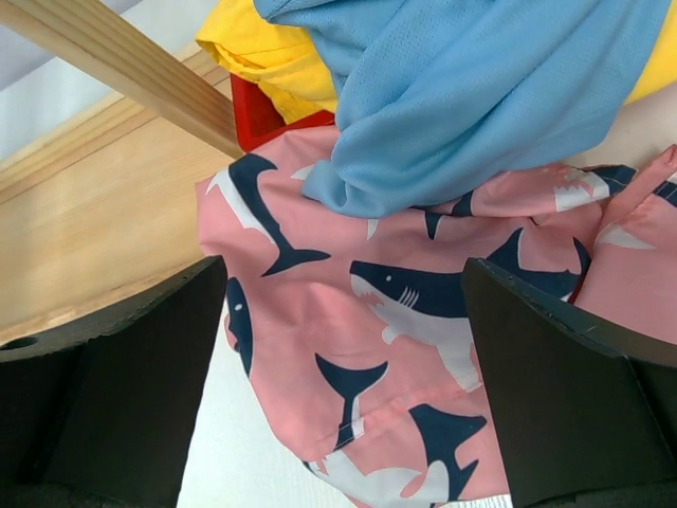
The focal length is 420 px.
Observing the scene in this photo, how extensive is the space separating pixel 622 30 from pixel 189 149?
433 millimetres

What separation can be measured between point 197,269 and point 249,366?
117 mm

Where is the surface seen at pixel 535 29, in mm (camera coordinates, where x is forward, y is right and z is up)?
(174, 84, 95)

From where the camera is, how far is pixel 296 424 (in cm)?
22.9

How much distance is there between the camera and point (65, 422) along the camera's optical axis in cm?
7.2

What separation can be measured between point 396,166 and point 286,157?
4.02 inches

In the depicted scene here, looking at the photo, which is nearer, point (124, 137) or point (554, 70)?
point (554, 70)

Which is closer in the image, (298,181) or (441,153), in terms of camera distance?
(441,153)

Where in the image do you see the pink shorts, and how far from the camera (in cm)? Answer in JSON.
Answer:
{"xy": [349, 318], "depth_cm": 23.0}

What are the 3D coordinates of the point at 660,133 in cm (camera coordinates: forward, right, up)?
(27.5, 21.6, 8.1)

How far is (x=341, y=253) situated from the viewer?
267mm

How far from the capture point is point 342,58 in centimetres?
22.2

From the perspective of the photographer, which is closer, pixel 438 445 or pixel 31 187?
pixel 438 445

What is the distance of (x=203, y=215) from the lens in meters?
0.311

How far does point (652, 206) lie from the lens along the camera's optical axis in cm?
22.3

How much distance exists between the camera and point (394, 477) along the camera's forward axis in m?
0.210

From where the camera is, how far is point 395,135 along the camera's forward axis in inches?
8.05

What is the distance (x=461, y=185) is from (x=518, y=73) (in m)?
0.065
